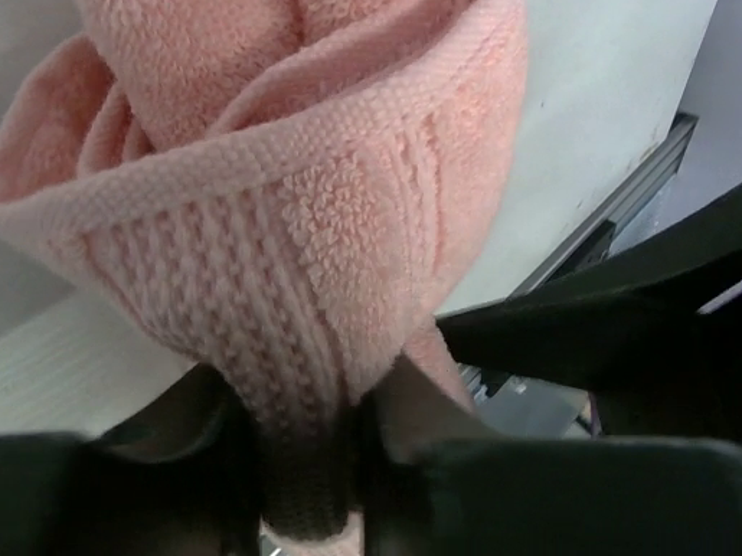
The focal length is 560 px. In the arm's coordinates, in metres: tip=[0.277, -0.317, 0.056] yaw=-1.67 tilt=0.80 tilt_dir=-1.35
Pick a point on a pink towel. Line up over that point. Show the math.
Pink towel: at (261, 156)
Spot straight below the gripper: (221, 231)
Error right in the picture ≈ -0.033 m (measured in the arm's xy plane; from this camera angle, the point appears right of the landing spot)
Error up in the picture ≈ 0.069 m
Picture right, in the arm's axes = (cos(yaw), sin(yaw)) = (cos(-1.67), sin(-1.67)) = (-0.099, -0.995)
Picture up, in the arm's axes = (-sin(yaw), cos(yaw)) = (0.995, -0.099)
Move = error right × picture right + error up × picture up = -0.033 × (-0.099, -0.995) + 0.069 × (0.995, -0.099) = (0.072, 0.026) m
Goal = tip + move = (0.277, -0.317) + (0.072, 0.026) = (0.349, -0.291) m
Distance to move = √(0.072² + 0.026²) = 0.077 m
Lined up to begin with (within 0.02 m)? 0.077 ≥ 0.02, so no
